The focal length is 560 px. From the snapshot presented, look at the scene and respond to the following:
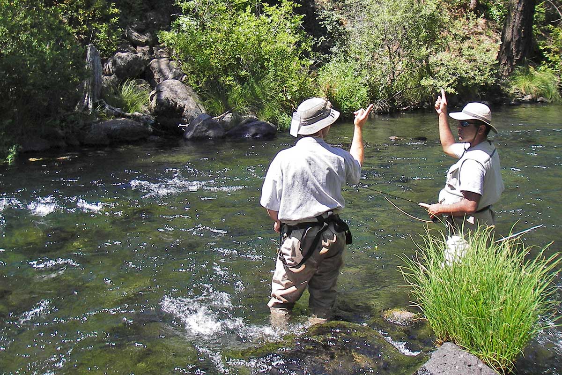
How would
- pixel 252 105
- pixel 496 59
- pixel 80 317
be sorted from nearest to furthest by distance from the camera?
1. pixel 80 317
2. pixel 252 105
3. pixel 496 59

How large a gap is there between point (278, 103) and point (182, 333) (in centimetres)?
1406

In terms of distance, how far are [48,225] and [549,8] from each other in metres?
25.7

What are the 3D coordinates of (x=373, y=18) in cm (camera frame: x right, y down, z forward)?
(334, -614, 2017)

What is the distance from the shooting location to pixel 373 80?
2036 centimetres

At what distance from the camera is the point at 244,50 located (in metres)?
18.1

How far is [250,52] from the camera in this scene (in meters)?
18.4

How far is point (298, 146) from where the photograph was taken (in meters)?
4.29

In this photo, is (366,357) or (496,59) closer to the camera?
(366,357)

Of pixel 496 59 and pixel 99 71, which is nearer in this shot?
pixel 99 71

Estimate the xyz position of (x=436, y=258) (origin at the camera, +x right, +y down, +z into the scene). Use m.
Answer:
(1.22, 0.55, 4.36)

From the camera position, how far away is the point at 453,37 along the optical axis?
21906 mm

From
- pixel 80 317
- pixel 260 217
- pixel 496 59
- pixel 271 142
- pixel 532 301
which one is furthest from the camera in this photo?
pixel 496 59

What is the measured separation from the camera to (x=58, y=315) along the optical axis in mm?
5172

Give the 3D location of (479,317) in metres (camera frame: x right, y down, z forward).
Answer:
(1.36, 0.89, 3.82)

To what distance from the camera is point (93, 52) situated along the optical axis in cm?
1516

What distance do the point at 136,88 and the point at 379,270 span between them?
516 inches

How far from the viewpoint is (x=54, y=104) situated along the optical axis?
13.7 meters

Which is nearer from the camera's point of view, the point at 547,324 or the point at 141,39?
the point at 547,324

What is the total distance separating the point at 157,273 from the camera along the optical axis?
618 centimetres

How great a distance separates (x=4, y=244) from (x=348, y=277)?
173 inches

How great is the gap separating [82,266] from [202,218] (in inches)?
86.7

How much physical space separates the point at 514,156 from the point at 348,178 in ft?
29.0
